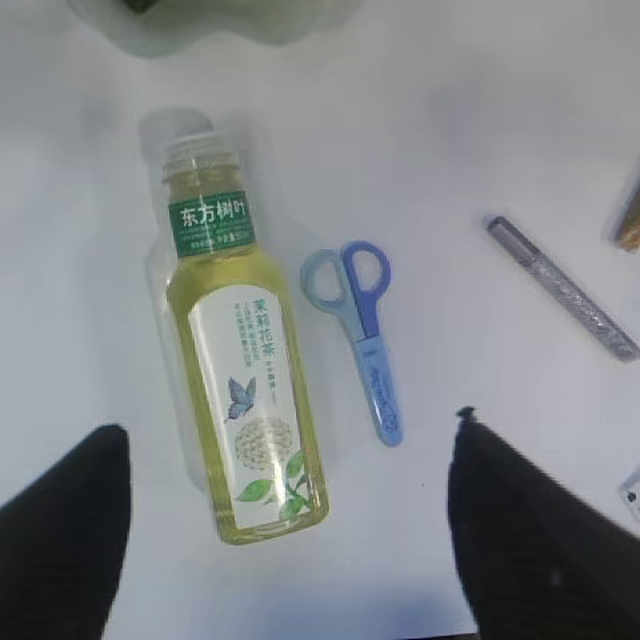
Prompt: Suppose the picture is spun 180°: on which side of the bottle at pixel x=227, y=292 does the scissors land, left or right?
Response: Left

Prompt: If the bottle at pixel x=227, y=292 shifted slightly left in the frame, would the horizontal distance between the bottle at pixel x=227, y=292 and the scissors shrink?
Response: No

